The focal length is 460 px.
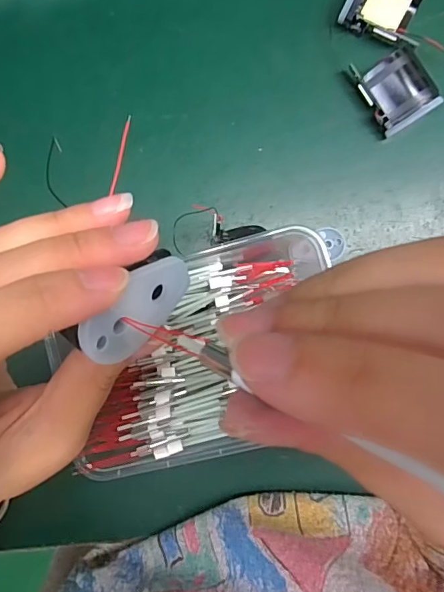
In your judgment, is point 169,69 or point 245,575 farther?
point 169,69

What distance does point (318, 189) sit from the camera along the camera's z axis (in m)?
0.31

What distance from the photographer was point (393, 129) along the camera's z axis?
0.963ft

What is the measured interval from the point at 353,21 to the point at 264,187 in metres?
0.12

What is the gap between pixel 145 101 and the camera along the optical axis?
31.0 centimetres

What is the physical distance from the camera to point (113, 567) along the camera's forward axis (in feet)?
0.98

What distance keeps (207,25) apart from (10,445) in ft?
0.95

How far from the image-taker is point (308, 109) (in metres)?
0.30

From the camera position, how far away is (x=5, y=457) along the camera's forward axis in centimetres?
13.3

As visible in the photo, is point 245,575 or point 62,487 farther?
point 62,487

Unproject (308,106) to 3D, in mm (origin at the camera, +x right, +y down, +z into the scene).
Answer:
(55, -125, 304)

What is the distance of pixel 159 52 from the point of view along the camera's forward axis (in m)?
0.31

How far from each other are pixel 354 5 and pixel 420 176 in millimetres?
114

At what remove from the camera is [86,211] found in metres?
0.13

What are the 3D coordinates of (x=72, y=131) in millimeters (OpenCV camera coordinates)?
(-106, -116, 311)

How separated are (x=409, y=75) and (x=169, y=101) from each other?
14.9 cm

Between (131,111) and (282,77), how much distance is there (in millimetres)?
103

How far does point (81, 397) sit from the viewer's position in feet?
0.45

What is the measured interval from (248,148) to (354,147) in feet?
0.22

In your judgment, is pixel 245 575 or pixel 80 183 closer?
pixel 245 575

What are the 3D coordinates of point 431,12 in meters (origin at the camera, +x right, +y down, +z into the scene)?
(0.131, -0.182, 0.301)
